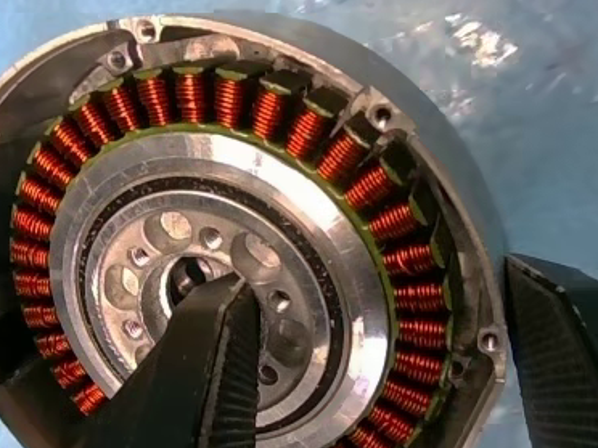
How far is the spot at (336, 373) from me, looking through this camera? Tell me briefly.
The distance between the lens and the spot at (336, 373) is 10.4 centimeters.
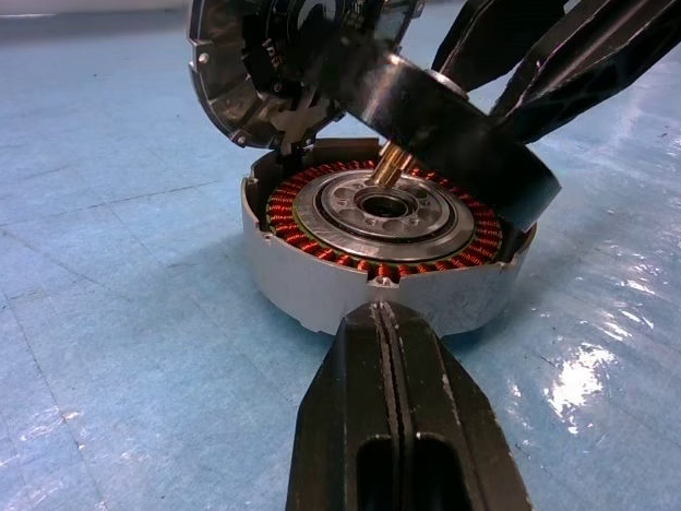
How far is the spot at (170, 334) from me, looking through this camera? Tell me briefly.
The distance between the lens and the spot at (170, 334) is 13.1 centimeters.
